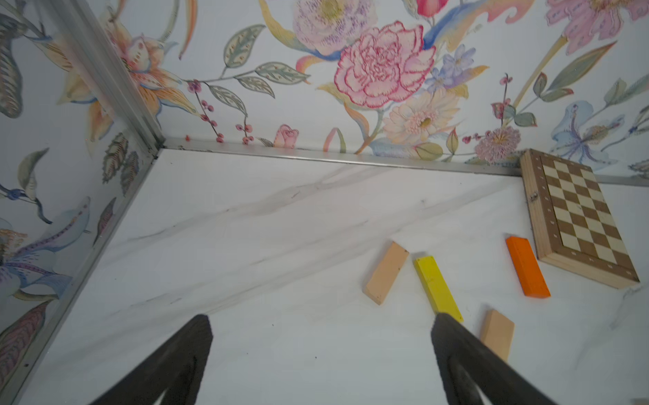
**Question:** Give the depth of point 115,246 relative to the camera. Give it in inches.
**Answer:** 13.3 in

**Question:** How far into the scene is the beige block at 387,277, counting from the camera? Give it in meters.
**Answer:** 0.335 m

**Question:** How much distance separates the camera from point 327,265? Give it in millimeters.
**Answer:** 352 mm

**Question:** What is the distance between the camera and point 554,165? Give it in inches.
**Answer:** 18.6 in

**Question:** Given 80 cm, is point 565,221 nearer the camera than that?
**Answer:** yes

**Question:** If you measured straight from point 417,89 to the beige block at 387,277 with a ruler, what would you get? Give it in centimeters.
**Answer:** 30.7 cm

